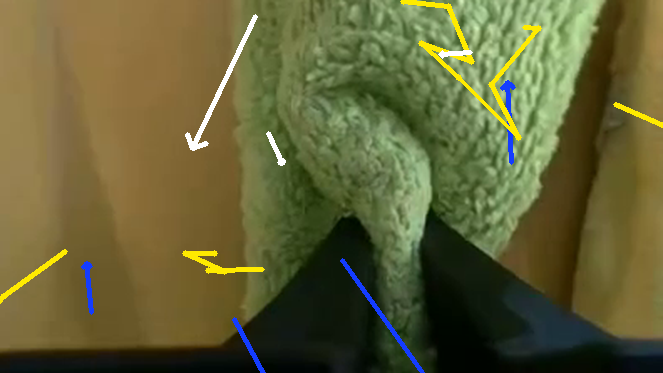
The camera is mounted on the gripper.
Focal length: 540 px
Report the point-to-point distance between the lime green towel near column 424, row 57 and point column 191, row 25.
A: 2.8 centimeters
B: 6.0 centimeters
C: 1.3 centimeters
B: 6.0 centimeters
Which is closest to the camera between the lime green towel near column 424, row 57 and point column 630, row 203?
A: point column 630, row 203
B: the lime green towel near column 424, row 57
B: the lime green towel near column 424, row 57
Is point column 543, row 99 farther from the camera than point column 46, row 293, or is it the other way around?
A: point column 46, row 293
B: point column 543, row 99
A: point column 46, row 293
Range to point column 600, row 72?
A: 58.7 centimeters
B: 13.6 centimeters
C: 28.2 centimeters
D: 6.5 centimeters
B: 13.6 centimeters
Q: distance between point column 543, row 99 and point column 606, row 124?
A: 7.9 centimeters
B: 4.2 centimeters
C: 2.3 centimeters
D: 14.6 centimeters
B: 4.2 centimeters
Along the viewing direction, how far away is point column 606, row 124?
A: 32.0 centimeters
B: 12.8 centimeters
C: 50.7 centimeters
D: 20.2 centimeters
B: 12.8 centimeters
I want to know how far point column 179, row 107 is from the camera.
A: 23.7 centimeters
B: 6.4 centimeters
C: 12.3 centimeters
C: 12.3 centimeters
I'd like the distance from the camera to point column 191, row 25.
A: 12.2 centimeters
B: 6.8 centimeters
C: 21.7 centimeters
A: 12.2 centimeters
